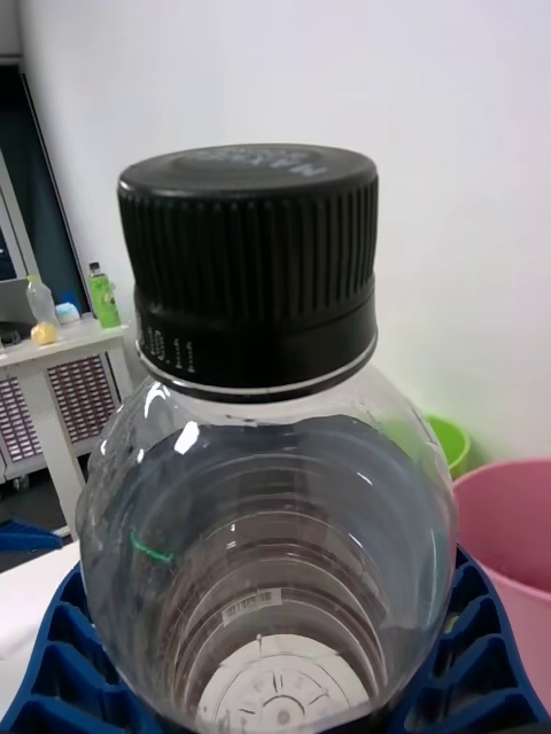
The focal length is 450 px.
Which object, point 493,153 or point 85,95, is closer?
point 493,153

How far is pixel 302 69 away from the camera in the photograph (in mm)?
565

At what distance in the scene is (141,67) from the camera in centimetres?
102.6

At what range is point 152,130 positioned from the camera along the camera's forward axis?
3.564 feet

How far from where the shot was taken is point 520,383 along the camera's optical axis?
0.420 metres

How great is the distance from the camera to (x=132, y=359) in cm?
228.9

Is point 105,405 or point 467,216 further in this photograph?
point 105,405

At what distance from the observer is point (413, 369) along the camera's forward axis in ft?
1.784

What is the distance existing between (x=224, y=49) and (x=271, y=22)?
0.146m

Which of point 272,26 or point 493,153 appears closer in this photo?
point 493,153

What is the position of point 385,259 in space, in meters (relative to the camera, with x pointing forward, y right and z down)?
(0.533, 0.135, -0.131)

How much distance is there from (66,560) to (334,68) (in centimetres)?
83.8

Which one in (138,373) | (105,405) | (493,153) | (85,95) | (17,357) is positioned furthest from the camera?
(105,405)

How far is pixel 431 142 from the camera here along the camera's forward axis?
0.433 m

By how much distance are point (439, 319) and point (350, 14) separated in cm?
33.8

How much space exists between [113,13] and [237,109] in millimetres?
665

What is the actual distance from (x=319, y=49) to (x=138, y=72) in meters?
0.714

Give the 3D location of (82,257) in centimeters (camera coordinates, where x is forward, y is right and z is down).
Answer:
(282.1, -118.5, -71.1)

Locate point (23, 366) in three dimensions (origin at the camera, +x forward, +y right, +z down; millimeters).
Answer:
(1266, -698, -12)

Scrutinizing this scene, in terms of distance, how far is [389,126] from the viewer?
471 mm

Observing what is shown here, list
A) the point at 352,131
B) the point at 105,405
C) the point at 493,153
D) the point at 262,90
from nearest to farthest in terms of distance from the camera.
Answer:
1. the point at 493,153
2. the point at 352,131
3. the point at 262,90
4. the point at 105,405

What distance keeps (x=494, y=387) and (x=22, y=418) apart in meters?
3.167

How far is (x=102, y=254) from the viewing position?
2.157 metres
